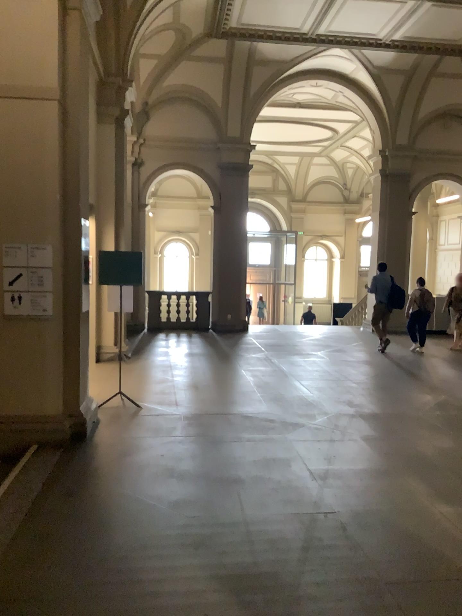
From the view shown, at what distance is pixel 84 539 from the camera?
3.08 meters

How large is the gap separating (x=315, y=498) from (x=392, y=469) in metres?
0.93

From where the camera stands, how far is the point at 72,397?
4.90 metres

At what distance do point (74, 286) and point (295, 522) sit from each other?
9.43ft

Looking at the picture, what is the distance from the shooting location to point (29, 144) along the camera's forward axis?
4.62 meters

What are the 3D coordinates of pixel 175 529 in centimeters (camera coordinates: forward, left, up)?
(320, 34, -142)

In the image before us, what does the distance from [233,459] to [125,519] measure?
1.28 meters

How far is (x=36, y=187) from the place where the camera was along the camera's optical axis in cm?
462

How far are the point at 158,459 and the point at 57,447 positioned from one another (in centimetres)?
96

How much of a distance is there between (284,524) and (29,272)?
308 centimetres

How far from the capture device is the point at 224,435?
4.99 meters

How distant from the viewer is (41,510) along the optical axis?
344 cm

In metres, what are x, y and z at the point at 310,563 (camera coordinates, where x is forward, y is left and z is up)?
(2.88, -0.45, -1.47)

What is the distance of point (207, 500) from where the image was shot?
361cm

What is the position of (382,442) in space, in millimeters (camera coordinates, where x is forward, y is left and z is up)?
(4883, -1446, -1341)

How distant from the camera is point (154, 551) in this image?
2.95 meters

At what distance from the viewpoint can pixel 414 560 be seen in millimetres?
2943
